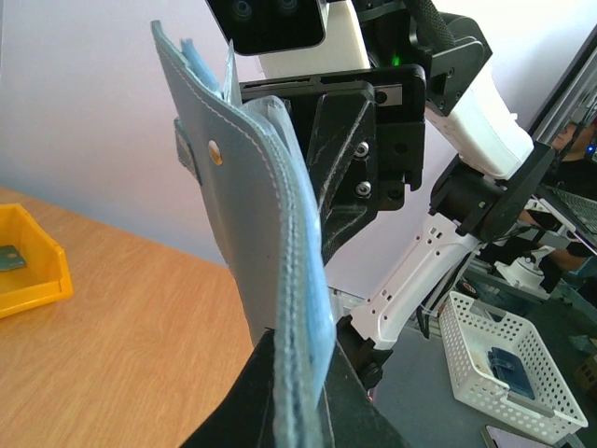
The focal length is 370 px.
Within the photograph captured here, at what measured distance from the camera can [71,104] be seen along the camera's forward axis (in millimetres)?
697

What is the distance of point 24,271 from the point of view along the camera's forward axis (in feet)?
1.842

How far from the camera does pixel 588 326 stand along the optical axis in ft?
10.732

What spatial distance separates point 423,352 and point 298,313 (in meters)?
0.795

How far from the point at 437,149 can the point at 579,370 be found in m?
2.736

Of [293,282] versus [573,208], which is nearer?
[293,282]

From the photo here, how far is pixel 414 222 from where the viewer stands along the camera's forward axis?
79.4 cm

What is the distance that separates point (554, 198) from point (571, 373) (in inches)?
98.15

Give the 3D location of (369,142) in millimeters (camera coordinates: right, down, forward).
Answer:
(32, -34, 159)

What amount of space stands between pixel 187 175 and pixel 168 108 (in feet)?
0.445

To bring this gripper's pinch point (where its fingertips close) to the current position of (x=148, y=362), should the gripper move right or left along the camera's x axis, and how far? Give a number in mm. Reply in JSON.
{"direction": "left", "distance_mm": 208}

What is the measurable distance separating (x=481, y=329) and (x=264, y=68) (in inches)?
36.40

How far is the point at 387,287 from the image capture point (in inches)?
19.45

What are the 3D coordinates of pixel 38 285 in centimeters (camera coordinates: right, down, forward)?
(-35.3, 8.8, 49.7)

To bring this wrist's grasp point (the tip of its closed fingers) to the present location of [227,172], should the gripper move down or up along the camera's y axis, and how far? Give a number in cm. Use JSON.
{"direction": "up", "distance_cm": 5.0}

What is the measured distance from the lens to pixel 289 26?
0.474 feet

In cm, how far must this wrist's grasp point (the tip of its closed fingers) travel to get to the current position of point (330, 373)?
2.6

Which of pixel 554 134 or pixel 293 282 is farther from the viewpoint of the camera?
pixel 554 134

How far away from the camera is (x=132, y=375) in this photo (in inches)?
19.10

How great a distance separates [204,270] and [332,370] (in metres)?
0.701

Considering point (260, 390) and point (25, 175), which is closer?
point (260, 390)

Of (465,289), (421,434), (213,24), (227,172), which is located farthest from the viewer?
(465,289)

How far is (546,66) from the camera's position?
2.163ft

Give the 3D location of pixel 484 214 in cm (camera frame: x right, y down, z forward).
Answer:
(22.1, -0.8, 42.4)

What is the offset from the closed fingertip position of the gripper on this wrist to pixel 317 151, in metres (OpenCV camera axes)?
(0.008, -0.061, 0.046)

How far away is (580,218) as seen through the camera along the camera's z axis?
64.9 centimetres

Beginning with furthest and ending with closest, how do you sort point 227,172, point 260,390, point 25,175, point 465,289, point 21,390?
point 465,289, point 25,175, point 21,390, point 227,172, point 260,390
